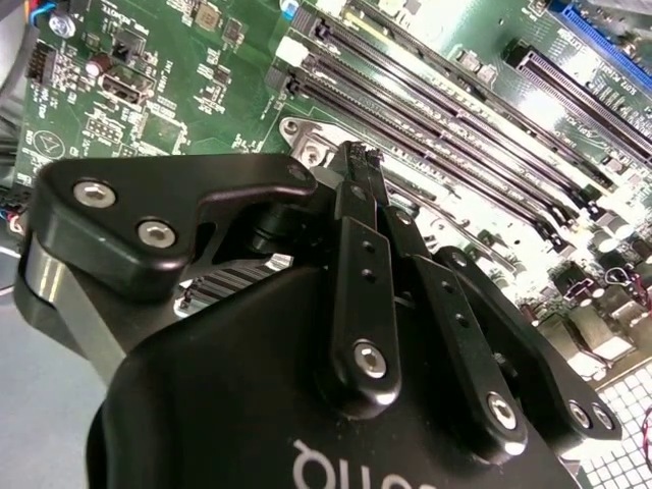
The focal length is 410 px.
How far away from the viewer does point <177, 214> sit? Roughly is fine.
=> Approximately 0.08 meters.
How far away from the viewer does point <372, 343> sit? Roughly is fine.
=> Approximately 0.07 meters.
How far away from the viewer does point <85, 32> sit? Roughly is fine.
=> Approximately 0.14 meters.
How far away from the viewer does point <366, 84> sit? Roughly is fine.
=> Approximately 0.15 meters.
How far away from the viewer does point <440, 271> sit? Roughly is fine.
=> Approximately 0.11 meters.
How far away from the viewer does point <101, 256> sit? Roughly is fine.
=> Approximately 0.07 meters.
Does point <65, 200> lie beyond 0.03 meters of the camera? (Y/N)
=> Y
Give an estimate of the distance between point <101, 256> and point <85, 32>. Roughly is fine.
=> 0.12 meters or so.
